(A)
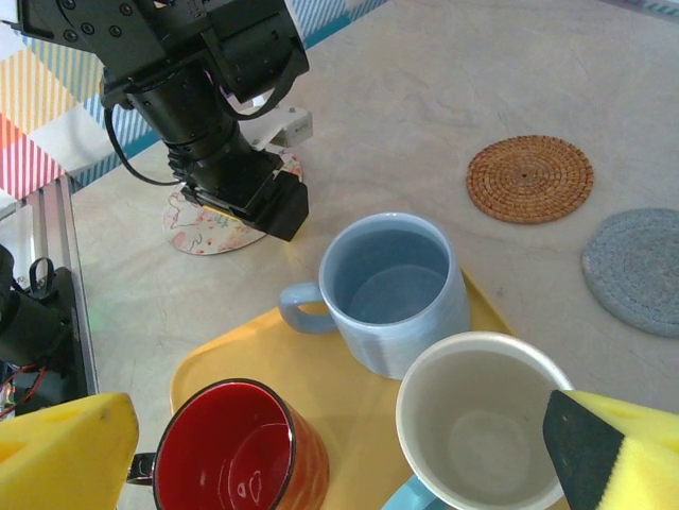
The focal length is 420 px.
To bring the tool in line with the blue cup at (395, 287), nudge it right.
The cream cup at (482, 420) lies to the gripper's right.
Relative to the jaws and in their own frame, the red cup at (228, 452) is 7.9 cm to the left, 18.7 cm down and 13.9 cm forward.
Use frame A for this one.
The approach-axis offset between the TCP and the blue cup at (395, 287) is 23.5 cm.
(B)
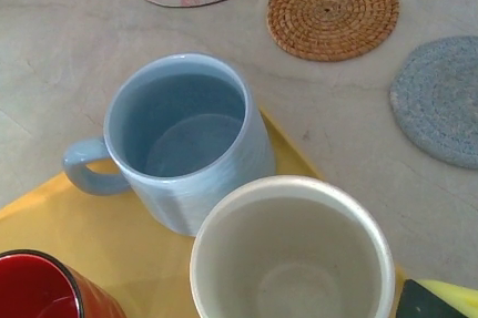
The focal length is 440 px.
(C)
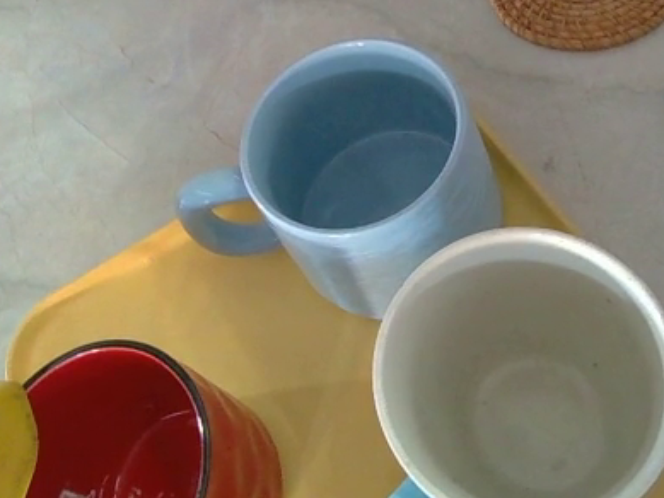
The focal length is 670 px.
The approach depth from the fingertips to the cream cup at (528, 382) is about 13.5 cm.
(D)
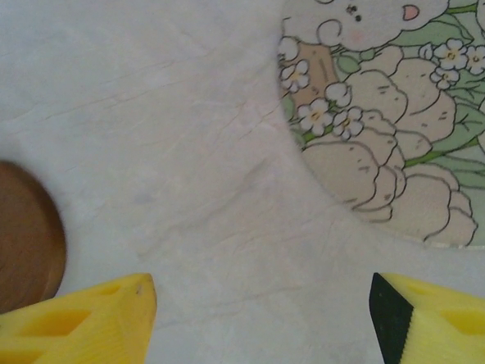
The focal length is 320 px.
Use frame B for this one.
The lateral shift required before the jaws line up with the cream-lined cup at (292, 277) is 6.8 cm to the right.
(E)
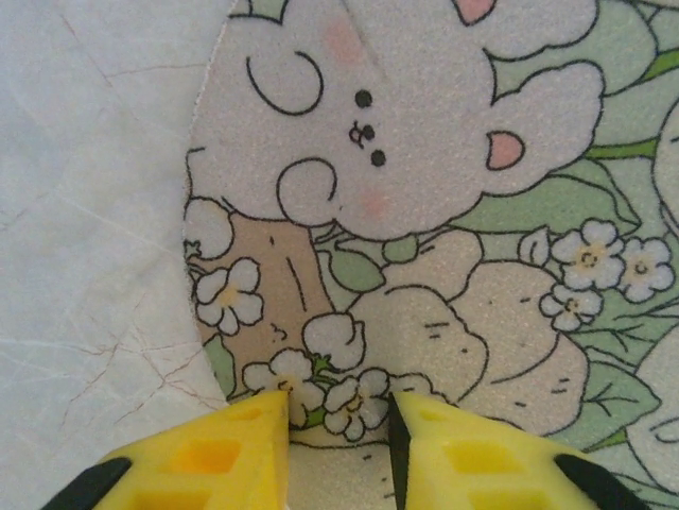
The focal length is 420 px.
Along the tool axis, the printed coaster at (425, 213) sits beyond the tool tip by 1.2 cm.
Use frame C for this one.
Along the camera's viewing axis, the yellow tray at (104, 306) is 34.9 cm out.
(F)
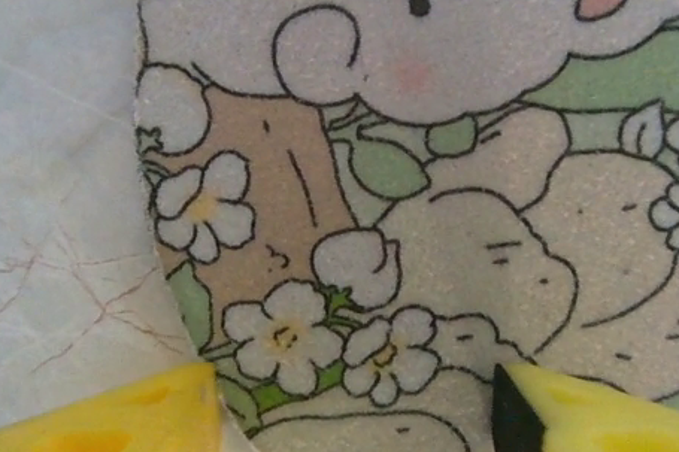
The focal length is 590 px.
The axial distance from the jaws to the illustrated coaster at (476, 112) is 1.1 cm.
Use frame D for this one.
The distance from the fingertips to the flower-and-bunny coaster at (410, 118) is 11.5 cm.
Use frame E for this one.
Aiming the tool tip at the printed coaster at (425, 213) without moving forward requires 1.7 cm to the right and 4.3 cm up.
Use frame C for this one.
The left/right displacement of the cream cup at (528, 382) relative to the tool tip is 6.9 cm to the right.
